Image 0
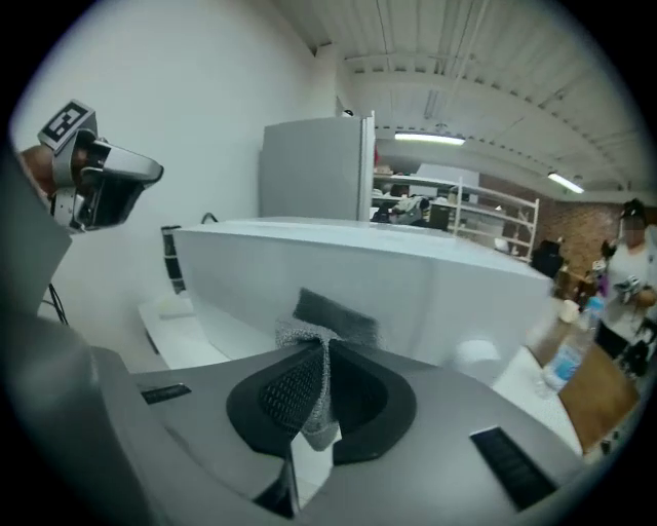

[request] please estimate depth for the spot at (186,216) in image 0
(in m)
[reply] 0.557 m
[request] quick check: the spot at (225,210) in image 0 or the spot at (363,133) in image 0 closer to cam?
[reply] the spot at (363,133) in image 0
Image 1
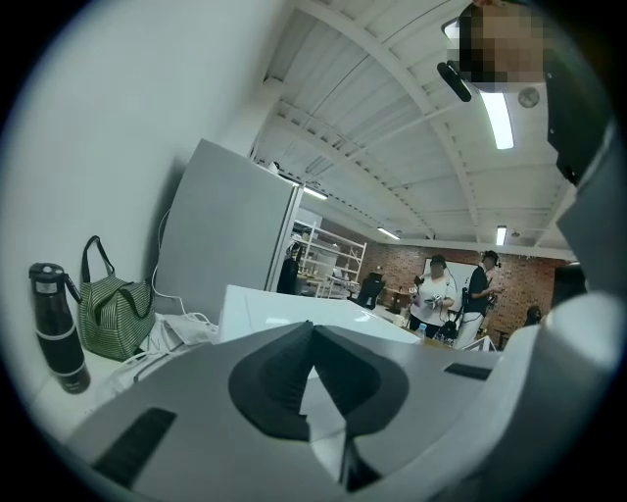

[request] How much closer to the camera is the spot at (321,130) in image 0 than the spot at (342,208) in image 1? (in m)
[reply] 4.161 m
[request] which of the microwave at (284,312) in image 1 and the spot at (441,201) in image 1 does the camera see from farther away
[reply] the spot at (441,201) in image 1
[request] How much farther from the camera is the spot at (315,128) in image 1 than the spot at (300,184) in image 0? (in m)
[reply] 1.284 m
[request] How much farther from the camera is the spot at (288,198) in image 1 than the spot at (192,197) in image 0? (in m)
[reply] 0.274 m
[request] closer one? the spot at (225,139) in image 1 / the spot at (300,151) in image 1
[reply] the spot at (225,139) in image 1
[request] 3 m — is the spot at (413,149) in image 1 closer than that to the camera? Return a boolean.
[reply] true
